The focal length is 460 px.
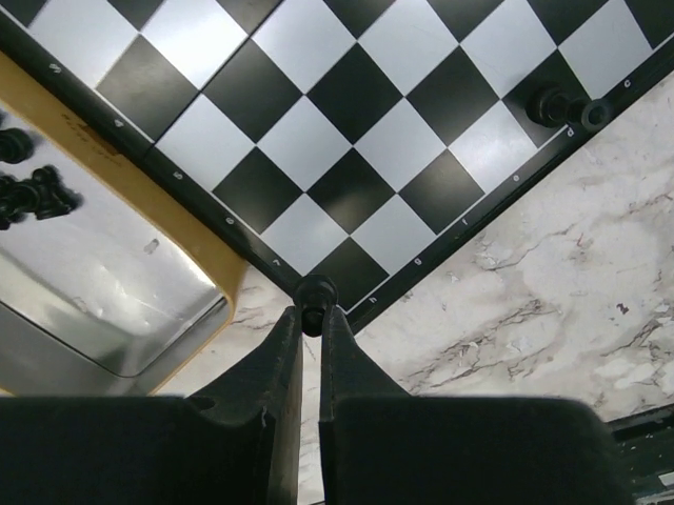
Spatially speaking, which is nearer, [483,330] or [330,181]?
[330,181]

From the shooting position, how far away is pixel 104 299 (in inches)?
9.86

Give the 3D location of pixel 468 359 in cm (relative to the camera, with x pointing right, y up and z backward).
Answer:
(8.3, -6.8, -28.7)

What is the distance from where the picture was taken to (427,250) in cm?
23.6

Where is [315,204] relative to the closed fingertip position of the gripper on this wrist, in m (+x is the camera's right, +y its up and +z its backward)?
(-0.003, 0.044, -0.074)

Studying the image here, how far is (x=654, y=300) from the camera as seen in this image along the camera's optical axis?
278 mm

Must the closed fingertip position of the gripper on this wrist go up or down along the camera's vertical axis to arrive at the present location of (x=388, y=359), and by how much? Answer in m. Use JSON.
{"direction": "down", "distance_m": 0.046}

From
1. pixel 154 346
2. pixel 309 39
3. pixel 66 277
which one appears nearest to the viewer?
pixel 309 39

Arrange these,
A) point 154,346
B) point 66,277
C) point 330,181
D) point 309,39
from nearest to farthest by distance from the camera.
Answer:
point 309,39, point 330,181, point 66,277, point 154,346

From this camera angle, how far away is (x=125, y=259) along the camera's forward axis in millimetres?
242

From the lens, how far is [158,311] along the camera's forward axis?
25.6 cm

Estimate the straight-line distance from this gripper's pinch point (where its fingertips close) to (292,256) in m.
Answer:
0.087

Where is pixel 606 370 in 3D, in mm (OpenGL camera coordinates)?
(178, -79, -299)

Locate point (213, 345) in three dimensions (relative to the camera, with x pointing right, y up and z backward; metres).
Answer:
(-0.074, -0.056, -0.271)

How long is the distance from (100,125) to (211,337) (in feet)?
0.349

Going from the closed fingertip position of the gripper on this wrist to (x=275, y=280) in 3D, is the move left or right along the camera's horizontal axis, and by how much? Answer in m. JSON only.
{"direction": "left", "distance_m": 0.025}

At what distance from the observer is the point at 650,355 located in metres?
0.295

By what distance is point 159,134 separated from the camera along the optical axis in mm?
205

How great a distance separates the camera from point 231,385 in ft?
0.273

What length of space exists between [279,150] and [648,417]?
314 millimetres

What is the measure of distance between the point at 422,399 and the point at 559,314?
0.910ft

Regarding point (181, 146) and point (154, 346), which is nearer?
point (181, 146)

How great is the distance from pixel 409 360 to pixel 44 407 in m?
0.265

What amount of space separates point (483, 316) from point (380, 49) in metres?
0.164

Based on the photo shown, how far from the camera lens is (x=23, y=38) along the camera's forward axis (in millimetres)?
186

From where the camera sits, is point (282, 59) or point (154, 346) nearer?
point (282, 59)

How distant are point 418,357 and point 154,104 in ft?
0.666
